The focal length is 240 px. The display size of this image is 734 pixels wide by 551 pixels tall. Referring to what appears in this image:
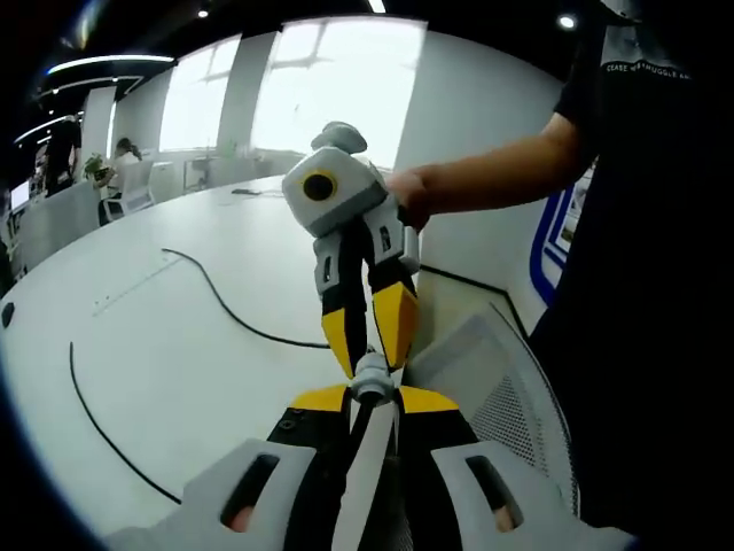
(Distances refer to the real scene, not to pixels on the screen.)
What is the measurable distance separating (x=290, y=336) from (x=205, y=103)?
405.7 centimetres

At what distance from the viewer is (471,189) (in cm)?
27.0

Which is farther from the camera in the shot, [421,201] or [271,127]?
[271,127]

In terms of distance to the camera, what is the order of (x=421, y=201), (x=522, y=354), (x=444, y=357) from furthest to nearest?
(x=444, y=357) > (x=421, y=201) > (x=522, y=354)

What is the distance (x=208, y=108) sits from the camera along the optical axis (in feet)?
7.549

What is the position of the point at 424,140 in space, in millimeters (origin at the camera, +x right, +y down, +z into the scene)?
(514, -1330, 2037)

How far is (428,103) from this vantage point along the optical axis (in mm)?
1853

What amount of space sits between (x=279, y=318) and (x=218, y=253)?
1.018ft

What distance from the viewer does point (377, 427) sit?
26.8cm

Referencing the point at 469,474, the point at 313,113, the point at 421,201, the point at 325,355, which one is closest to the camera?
the point at 469,474

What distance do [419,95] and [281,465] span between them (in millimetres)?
2600

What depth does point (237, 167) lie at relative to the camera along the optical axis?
4.803ft

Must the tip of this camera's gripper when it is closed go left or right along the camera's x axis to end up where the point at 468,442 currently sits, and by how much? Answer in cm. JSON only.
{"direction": "right", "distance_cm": 2.8}

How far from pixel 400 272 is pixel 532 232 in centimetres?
261.1

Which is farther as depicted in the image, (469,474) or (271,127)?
(271,127)

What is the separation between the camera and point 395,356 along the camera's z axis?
13.0cm

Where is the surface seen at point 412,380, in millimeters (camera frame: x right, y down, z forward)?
(63, 158, 349)

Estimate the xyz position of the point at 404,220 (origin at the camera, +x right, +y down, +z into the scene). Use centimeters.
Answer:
(2.5, -4.5, 18.4)

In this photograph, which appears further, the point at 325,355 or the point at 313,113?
the point at 313,113

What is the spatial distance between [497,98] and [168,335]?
9.038 ft

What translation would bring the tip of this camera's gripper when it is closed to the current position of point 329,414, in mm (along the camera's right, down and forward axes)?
(-20, -6, -34)

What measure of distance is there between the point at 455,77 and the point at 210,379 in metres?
2.711

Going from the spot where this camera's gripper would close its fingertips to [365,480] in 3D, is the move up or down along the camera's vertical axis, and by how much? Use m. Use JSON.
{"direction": "down", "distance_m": 0.165}

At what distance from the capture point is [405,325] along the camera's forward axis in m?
0.140

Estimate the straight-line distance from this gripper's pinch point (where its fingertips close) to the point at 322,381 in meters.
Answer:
0.228

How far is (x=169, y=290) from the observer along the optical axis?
1.220ft

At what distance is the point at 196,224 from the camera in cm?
67.1
